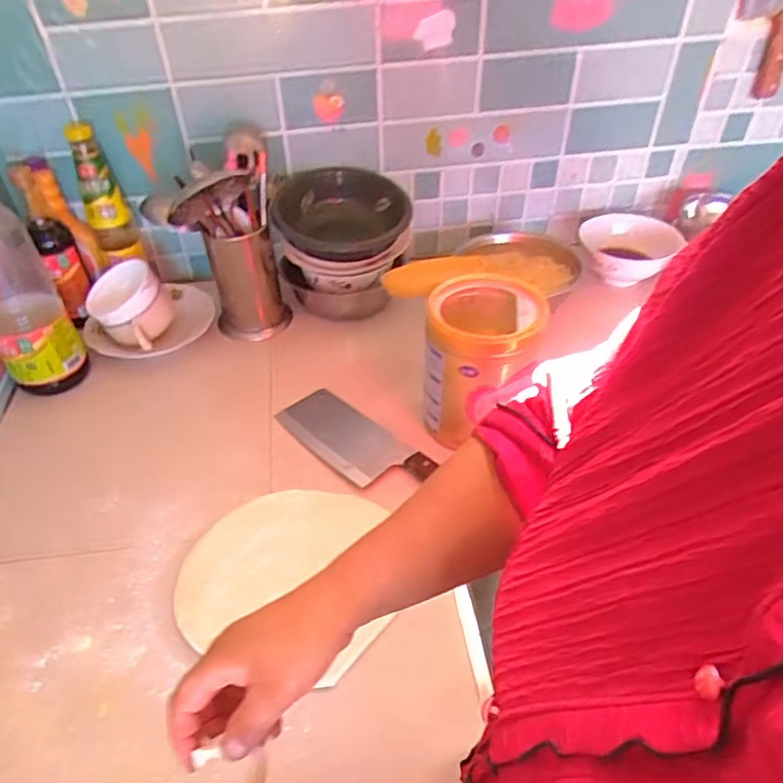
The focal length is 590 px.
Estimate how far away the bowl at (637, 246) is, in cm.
92.5
